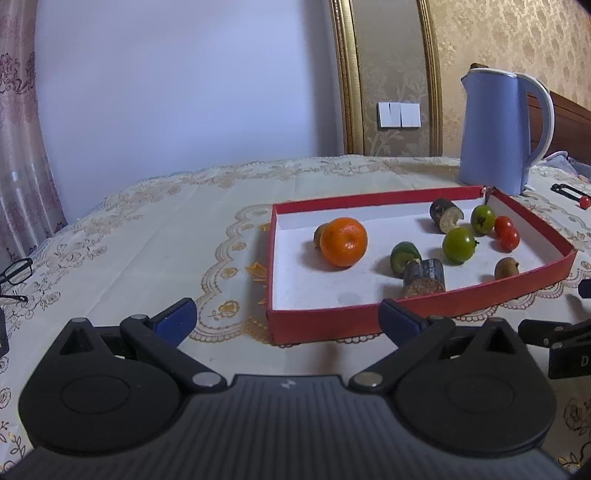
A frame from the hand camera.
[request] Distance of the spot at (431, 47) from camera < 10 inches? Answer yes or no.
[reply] No
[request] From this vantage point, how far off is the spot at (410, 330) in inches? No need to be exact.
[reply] 4
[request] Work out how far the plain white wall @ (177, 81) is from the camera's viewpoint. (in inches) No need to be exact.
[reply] 32
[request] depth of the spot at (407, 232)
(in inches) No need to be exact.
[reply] 12
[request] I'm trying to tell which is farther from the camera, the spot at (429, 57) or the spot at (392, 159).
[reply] spot at (429, 57)
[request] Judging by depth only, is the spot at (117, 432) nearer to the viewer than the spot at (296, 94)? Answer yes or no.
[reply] Yes
